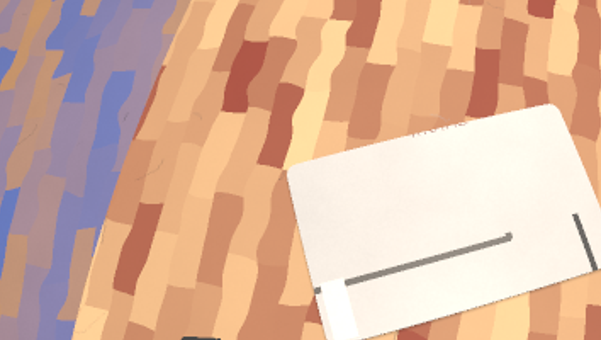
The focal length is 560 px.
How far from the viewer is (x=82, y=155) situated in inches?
7.04

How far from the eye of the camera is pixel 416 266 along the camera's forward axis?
14.6 cm

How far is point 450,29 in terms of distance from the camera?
17.7 cm

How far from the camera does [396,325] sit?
0.140m

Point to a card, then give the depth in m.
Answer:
(445,221), 0.149 m

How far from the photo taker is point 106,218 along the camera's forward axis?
16.8 centimetres

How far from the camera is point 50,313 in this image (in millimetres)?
158

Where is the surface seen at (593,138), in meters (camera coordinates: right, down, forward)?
(0.089, -0.011, 0.154)

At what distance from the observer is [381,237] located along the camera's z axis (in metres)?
0.151

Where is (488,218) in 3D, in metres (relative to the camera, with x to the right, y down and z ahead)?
(0.052, 0.013, 0.148)

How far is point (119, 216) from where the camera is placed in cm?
16.7
